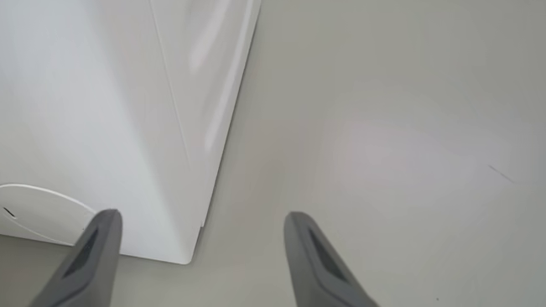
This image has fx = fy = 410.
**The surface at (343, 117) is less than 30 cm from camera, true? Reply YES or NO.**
NO.

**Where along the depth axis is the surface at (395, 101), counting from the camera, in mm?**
Estimated at 479 mm.

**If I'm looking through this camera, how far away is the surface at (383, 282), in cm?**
The depth is 35.9 cm.

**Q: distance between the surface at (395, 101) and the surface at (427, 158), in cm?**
Straight line: 7.8 cm.

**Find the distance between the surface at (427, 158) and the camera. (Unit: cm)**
43.4 cm.

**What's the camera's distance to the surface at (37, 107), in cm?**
That's 19.1 cm.

